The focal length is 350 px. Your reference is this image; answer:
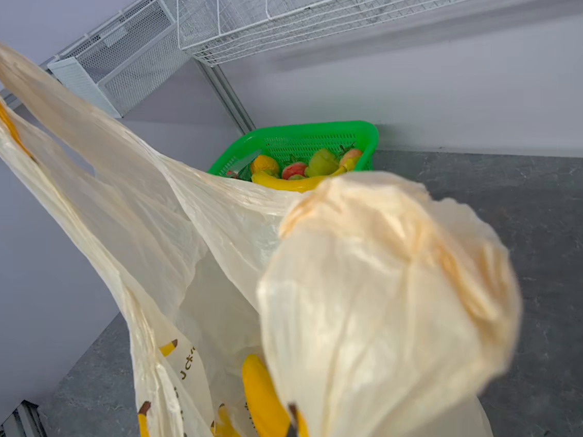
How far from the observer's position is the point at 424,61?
1.756ft

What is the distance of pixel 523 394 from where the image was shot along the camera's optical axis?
320mm

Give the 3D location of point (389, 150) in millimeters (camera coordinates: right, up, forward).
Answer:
(192, 123, 662)

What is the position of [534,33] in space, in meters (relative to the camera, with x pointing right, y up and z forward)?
(0.309, 0.220, 0.420)

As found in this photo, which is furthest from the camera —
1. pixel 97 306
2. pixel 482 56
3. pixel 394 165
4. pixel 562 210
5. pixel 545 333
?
pixel 97 306

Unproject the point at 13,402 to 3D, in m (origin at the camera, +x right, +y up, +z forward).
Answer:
(-0.528, -0.331, 0.698)

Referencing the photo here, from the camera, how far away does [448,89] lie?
1.773ft

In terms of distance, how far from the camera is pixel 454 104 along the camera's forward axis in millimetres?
550

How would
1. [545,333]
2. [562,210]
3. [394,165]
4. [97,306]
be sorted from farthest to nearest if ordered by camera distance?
[97,306], [394,165], [562,210], [545,333]

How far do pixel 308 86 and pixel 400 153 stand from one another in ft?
0.779

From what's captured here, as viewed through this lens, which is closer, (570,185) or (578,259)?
(578,259)

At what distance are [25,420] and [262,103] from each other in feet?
2.497

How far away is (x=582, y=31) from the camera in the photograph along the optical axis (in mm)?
389

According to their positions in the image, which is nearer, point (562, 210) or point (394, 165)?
point (562, 210)

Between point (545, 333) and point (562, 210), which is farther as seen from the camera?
point (562, 210)

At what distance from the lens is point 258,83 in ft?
2.678

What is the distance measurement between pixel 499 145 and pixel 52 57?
0.793 metres

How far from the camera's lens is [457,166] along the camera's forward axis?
1.815 feet

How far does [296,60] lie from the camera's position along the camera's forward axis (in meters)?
0.698

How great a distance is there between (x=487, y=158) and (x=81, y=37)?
0.755 meters

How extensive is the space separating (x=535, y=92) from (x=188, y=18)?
0.583 metres

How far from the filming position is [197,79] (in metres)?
0.854

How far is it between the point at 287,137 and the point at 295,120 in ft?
0.424
